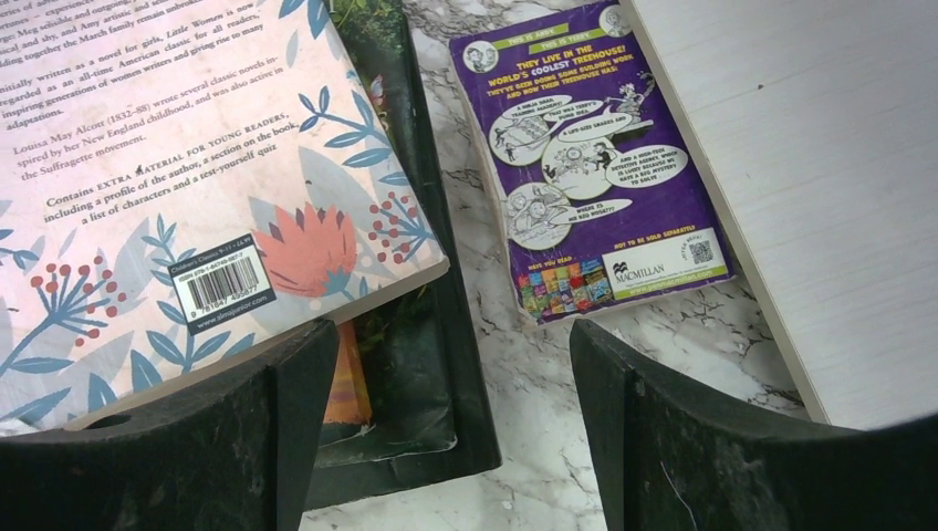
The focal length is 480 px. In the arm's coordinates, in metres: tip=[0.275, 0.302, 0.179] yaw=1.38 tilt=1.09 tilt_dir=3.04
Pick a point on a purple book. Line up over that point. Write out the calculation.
Purple book: at (611, 231)
Where the gripper would land: (474, 338)
Gap right in the image ≈ 0.071 m
Gap up in the image ≈ 0.067 m
Image right, in the arm's axes = (cos(yaw), sin(yaw)) = (cos(1.38), sin(1.38)) = (0.190, 0.982)
Image up, in the arm's axes = (-sin(yaw), cos(yaw)) = (-0.982, 0.190)
Move = gap right × image right + gap up × image up = 0.071 × (0.190, 0.982) + 0.067 × (-0.982, 0.190) = (-0.052, 0.082) m
New position = tip + move = (0.275, 0.302) + (-0.052, 0.082) = (0.223, 0.384) m
Distance to move = √((-0.052)² + 0.082²) = 0.097 m
Already lined up (within 0.02 m)? 0.097 ≥ 0.02, so no
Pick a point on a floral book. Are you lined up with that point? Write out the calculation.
Floral book: at (200, 160)
Where the gripper would land: (474, 338)
Gap right in the image ≈ -0.070 m
Gap up in the image ≈ 0.049 m
Image right, in the arm's axes = (cos(yaw), sin(yaw)) = (cos(1.38), sin(1.38)) = (0.190, 0.982)
Image up, in the arm's axes = (-sin(yaw), cos(yaw)) = (-0.982, 0.190)
Move = gap right × image right + gap up × image up = -0.070 × (0.190, 0.982) + 0.049 × (-0.982, 0.190) = (-0.061, -0.059) m
New position = tip + move = (0.275, 0.302) + (-0.061, -0.059) = (0.214, 0.243) m
Distance to move = √((-0.061)² + (-0.059)²) = 0.085 m
Lined up (within 0.02 m)? 0.085 ≥ 0.02, so no
